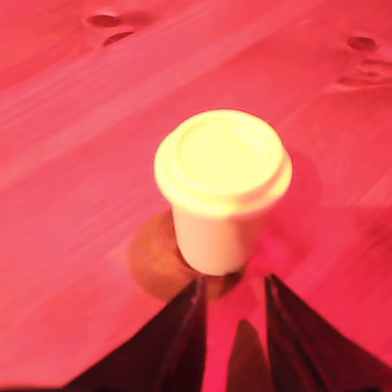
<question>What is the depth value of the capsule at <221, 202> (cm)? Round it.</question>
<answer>12 centimetres, roughly.</answer>
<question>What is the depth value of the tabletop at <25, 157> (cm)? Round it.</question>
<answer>Depth: 18 centimetres.</answer>
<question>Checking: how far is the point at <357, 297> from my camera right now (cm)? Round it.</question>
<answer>Roughly 15 centimetres.</answer>
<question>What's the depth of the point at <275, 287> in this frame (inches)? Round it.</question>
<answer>5 inches from the camera.</answer>
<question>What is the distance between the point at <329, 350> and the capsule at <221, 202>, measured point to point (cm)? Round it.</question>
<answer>Roughly 4 centimetres in a straight line.</answer>
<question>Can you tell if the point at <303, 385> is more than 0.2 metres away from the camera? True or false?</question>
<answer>false</answer>
